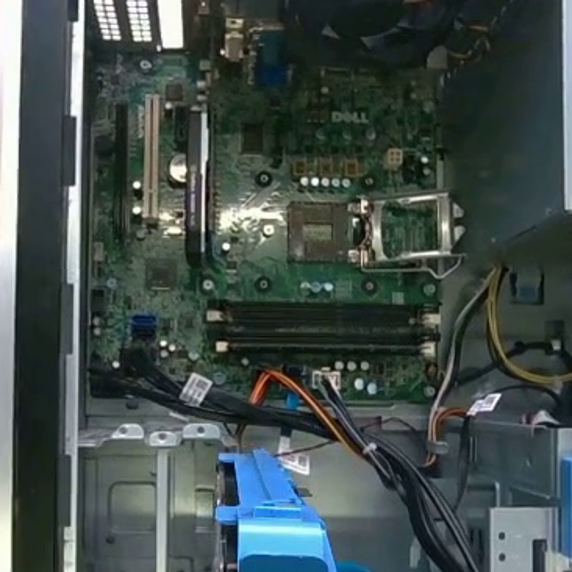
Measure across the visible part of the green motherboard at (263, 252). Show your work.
Physical span ≈ 21.1 cm
Endpoints: (258, 366), (272, 65)
Span in the image = √((272 - 258)² + (366 - 65)²) = 301 px
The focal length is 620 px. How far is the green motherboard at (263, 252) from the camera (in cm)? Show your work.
Depth = focal length · physical span / span in the image = 620 · 21.1 / 301 = 43.5 cm
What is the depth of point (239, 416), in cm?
37.6
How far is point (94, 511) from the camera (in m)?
0.438
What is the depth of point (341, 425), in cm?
38.4
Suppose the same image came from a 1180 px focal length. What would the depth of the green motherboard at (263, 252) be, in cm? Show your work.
Depth = focal length · physical span / span in the image = 1180 · 21.1 / 301 = 82.7 cm
